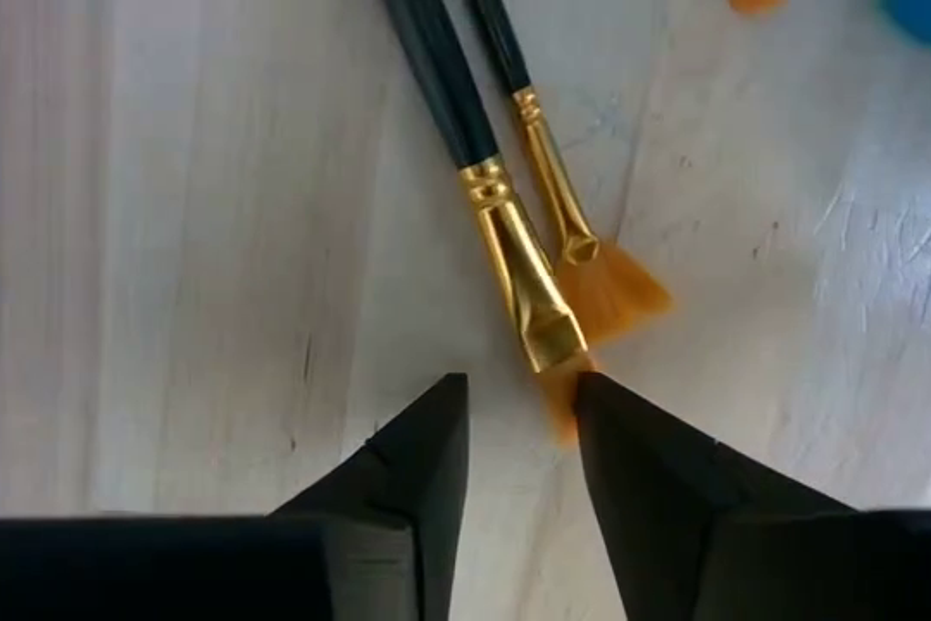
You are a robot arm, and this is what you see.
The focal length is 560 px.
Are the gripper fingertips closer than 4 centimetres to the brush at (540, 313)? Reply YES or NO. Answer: YES
